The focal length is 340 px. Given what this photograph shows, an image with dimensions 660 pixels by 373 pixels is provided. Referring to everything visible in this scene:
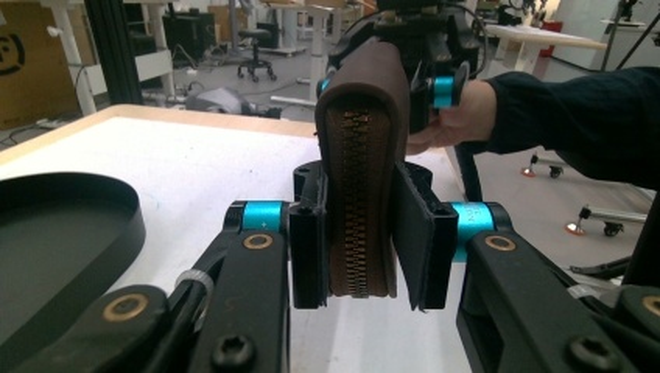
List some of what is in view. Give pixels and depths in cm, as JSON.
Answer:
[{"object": "brown leather wallet", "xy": [358, 156], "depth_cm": 9.2}]

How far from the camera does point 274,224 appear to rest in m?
0.086

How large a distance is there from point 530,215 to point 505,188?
23.5 centimetres

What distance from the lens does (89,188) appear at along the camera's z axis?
0.306 m

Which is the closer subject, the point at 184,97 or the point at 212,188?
the point at 212,188

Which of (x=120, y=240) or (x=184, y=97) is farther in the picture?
(x=184, y=97)

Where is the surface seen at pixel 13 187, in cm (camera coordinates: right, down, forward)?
(-27.1, 0.1, 28.7)

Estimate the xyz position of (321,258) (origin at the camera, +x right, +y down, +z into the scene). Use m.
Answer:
(-0.002, 0.018, 0.083)

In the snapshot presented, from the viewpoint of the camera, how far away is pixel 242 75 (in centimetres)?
337.6

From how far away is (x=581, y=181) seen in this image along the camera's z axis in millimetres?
1888

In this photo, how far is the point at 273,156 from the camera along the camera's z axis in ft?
1.417

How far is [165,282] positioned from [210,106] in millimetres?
1775

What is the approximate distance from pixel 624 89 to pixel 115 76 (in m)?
1.368

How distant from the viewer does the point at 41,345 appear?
0.183 meters

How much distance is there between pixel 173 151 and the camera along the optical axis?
16.68 inches

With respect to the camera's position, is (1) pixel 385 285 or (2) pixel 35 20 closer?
(1) pixel 385 285

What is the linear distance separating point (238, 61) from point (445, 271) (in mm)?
4025

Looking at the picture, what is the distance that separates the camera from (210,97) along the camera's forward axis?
188.9 cm
